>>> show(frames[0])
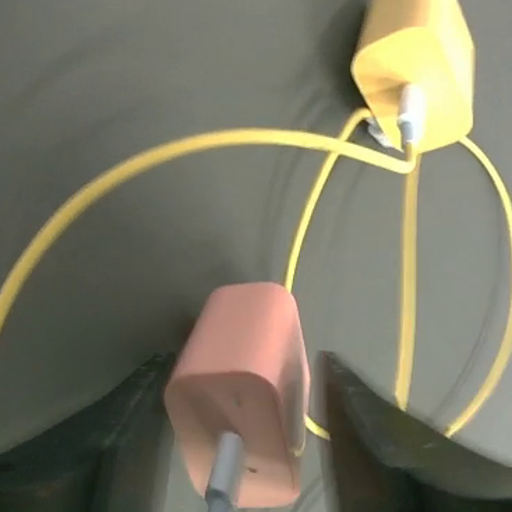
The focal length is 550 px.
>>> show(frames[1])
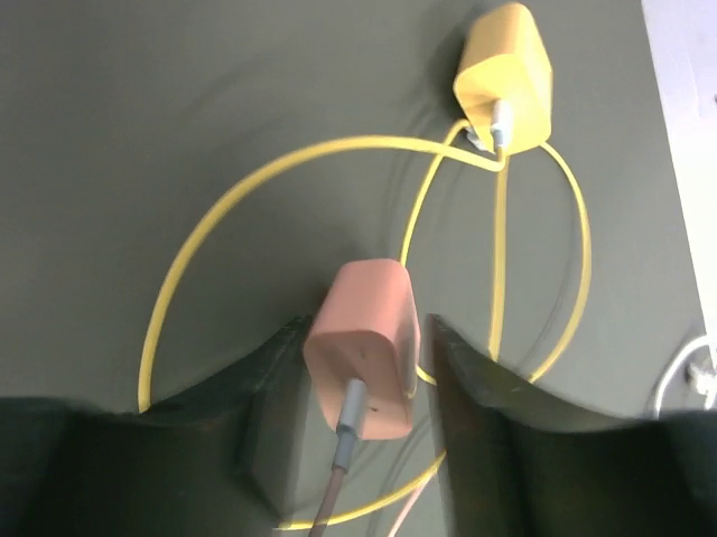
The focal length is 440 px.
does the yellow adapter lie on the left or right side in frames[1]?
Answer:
right
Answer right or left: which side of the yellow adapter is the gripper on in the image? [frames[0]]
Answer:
left
